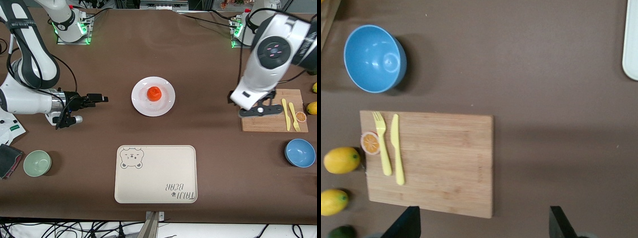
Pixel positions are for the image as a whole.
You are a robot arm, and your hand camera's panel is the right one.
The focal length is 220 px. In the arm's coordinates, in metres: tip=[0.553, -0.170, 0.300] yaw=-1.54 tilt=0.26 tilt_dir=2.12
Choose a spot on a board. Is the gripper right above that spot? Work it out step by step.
Board: pixel (441, 159)
Going straight down, the gripper lands at: (527, 126)
Offset right in the image ≈ -0.194 m
Offset up in the image ≈ -0.080 m
Image right, in the arm's axes = (cos(yaw), sin(yaw)) = (cos(-1.54), sin(-1.54)) = (0.031, -1.000)
Image up, in the arm's axes = (-sin(yaw), cos(yaw)) = (1.000, 0.031)
Move = offset right × image right + offset up × image up = -0.194 × (0.031, -1.000) + (-0.080) × (1.000, 0.031) = (-0.086, 0.192) m
Target = tip + move = (0.553, -0.170) + (-0.086, 0.192) = (0.467, 0.022) m
Distance to move = √((-0.086)² + 0.192²) = 0.210 m
Lined up (within 0.02 m)? 0.210 ≥ 0.02, so no
